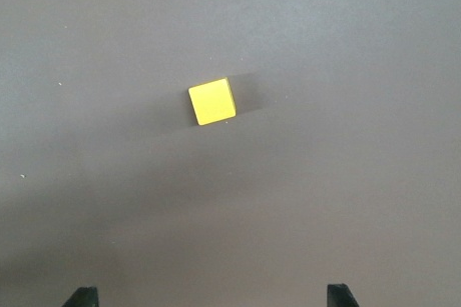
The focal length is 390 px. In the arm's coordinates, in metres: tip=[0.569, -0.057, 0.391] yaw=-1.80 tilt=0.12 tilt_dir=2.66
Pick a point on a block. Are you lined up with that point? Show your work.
Block: pixel (212, 100)
Spot straight below the gripper: (237, 128)
Gap right in the image: about -0.029 m
Gap up in the image: about 0.045 m
Image right, in the arm's axes = (cos(yaw), sin(yaw)) = (cos(-1.80), sin(-1.80)) = (-0.227, -0.974)
Image up, in the arm's axes = (-sin(yaw), cos(yaw)) = (0.974, -0.227)
Move = gap right * image right + gap up * image up = -0.029 * (-0.227, -0.974) + 0.045 * (0.974, -0.227) = (0.050, 0.018) m
Goal = tip + move = (0.569, -0.057) + (0.050, 0.018) = (0.619, -0.039) m
Length of the move = sqrt(0.050^2 + 0.018^2) = 0.053 m
Lined up (within 0.02 m)? 0.053 >= 0.02, so no
